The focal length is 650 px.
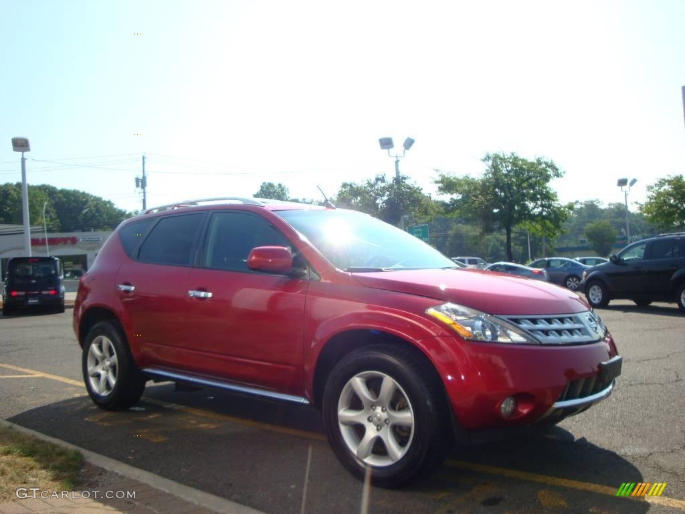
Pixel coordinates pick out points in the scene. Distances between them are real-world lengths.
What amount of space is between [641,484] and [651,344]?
6.02 m

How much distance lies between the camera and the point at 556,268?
28203mm

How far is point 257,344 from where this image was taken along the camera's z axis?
4.52m

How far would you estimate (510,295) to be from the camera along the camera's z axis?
3.84 m

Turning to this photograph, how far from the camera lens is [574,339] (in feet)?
12.5

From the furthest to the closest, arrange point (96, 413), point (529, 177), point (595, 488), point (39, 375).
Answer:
point (529, 177), point (39, 375), point (96, 413), point (595, 488)

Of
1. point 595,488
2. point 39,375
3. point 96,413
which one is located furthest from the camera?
point 39,375

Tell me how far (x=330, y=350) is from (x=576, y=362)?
1.50 m

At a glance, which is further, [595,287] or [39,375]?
[595,287]

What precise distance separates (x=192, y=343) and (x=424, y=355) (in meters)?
2.06

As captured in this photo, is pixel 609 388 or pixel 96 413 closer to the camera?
pixel 609 388

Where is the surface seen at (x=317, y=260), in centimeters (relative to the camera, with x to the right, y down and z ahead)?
(-17, 2, 439)

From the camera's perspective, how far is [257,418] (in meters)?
5.53

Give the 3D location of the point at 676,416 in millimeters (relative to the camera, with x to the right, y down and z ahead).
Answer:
(2646, 1263, 5172)

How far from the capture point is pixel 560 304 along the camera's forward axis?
3.97 meters

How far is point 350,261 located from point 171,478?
1.82 m

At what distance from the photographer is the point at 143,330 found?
5461 mm

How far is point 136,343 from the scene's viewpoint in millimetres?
5539

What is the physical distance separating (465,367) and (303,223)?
1.84m

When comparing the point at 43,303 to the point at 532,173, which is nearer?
the point at 43,303

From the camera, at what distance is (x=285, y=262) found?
13.9ft

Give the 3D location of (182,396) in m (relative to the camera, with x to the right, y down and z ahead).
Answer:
(-1.61, 1.41, 6.59)

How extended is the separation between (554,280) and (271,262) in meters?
26.5
